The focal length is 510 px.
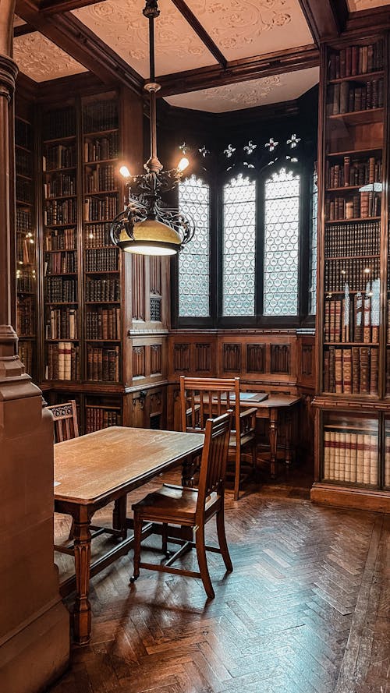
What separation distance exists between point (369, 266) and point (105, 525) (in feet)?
9.20

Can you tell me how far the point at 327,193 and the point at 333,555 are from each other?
9.05 feet

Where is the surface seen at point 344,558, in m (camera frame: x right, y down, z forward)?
(0.91, 1.29, 3.12)

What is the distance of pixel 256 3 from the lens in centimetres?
371

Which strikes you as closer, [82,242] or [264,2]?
[264,2]

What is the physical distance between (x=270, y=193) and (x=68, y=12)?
2711mm

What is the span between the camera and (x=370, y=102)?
3.98 meters

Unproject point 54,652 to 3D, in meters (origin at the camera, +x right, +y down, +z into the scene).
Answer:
(-0.57, 1.23, 2.05)

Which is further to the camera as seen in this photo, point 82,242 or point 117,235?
point 82,242

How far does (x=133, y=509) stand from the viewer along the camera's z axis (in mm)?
2709

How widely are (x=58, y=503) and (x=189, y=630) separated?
2.87ft

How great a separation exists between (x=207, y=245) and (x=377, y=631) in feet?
14.4

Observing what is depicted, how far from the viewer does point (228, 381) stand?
4.00 meters

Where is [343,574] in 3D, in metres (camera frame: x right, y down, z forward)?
(0.85, 1.30, 2.91)

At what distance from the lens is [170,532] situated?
3258 mm

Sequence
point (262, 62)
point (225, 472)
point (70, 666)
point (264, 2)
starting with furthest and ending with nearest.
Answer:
point (262, 62) > point (264, 2) > point (225, 472) > point (70, 666)

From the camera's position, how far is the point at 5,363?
6.47ft

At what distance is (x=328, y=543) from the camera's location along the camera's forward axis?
3.33 m

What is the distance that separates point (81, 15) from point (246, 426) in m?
3.64

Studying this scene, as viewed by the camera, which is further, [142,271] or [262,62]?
[142,271]

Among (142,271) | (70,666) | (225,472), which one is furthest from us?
(142,271)

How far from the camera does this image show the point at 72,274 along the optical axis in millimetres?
5086

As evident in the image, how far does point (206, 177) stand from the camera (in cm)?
589
